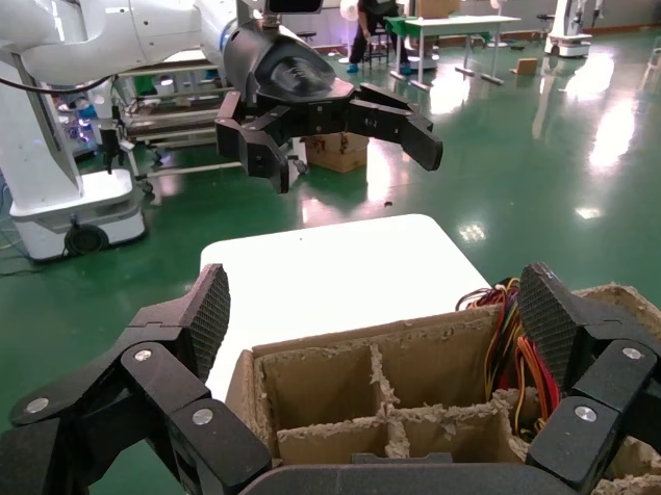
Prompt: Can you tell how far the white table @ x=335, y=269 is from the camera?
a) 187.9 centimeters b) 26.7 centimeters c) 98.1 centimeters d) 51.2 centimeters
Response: c)

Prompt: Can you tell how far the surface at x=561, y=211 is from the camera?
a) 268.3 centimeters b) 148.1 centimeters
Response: a)

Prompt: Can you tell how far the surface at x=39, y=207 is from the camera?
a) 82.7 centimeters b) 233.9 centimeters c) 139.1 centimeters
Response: b)

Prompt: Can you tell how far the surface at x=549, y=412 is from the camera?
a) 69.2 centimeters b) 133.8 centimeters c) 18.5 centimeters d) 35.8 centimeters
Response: d)

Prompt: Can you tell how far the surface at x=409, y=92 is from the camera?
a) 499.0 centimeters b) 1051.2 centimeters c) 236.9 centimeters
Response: a)

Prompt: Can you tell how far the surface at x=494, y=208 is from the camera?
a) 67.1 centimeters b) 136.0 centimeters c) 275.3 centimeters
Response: c)

